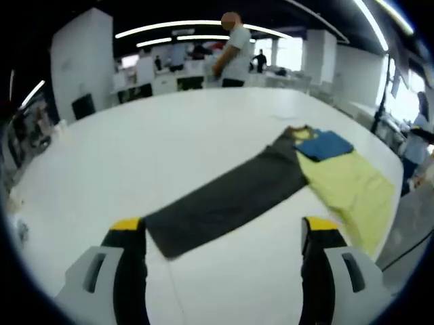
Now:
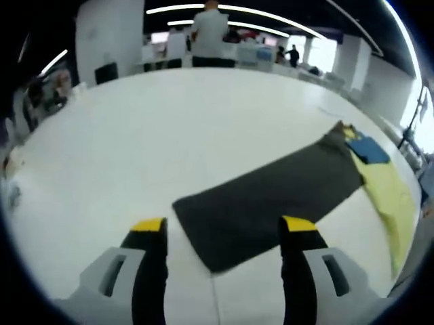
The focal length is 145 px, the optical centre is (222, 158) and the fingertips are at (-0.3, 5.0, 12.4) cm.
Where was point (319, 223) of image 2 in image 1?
[249, 225]
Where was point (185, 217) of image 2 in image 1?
[151, 228]
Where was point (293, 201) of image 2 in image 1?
[233, 208]
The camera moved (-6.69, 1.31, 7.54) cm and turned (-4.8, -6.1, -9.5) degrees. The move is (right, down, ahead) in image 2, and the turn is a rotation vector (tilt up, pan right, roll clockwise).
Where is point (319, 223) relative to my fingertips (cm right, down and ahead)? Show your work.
Match in image 1: (249, 225)
Lens distortion: too large to triangulate
Depth ≈ 13.3 cm
Right of the camera ≈ 11.7 cm
Down from the camera ≈ 7.9 cm
Offset = (right, down, depth) - fingertips = (11.7, 7.9, 13.3) - (-0.3, 5.0, 12.4) = (12.0, 2.9, 0.9) cm
Is that point where the fingertips would close? no
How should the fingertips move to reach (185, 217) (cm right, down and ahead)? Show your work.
Match in image 1: (151, 228)
Lens distortion: too large to triangulate
Depth ≈ 13.4 cm
Right of the camera ≈ -3.7 cm
Down from the camera ≈ 5.9 cm
Offset = (right, down, depth) - fingertips = (-3.7, 5.9, 13.4) - (-0.3, 5.0, 12.4) = (-3.4, 0.9, 1.0) cm
Is that point where the fingertips would close? maybe
